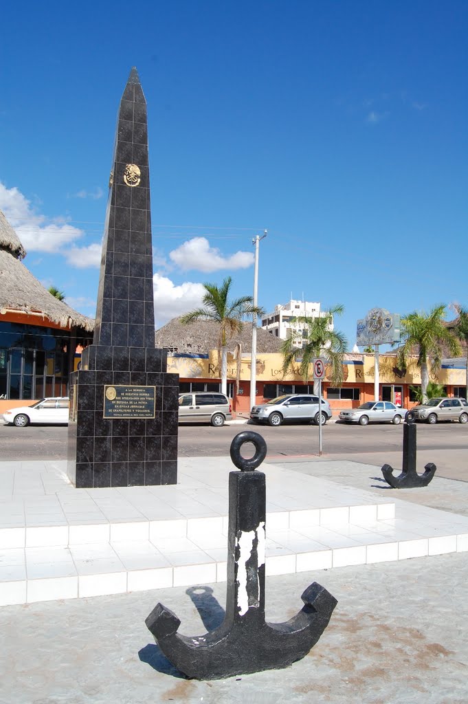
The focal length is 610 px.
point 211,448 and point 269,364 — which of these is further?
point 269,364

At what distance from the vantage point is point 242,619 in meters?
3.79

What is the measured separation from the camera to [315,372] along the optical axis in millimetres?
17797

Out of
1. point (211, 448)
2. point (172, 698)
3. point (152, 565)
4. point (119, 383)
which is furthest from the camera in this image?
point (211, 448)

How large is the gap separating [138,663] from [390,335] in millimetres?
36010

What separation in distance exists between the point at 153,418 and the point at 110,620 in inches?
175

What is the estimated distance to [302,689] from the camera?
368cm

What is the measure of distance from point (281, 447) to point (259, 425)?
1014cm

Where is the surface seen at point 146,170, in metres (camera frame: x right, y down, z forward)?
(-1.37, -2.83, 9.44)

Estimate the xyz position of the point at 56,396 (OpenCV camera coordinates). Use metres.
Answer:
(-9.48, 2.36, 32.22)

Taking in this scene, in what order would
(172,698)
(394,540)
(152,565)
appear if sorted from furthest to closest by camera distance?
1. (394,540)
2. (152,565)
3. (172,698)

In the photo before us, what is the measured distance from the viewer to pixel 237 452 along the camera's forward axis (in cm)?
386

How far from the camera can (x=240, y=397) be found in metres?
37.3

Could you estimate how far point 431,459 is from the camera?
16984 millimetres

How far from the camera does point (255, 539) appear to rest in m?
3.90

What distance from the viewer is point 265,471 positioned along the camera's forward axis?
1096cm

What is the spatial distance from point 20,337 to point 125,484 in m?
23.3

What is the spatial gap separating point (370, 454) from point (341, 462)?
3.17 m

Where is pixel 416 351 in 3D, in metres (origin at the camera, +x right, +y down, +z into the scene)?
(15.83, -0.03, 52.59)

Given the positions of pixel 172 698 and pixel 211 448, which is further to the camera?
pixel 211 448

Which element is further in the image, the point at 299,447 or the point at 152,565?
the point at 299,447

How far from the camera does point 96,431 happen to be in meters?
8.62

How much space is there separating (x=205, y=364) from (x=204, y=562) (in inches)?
1212
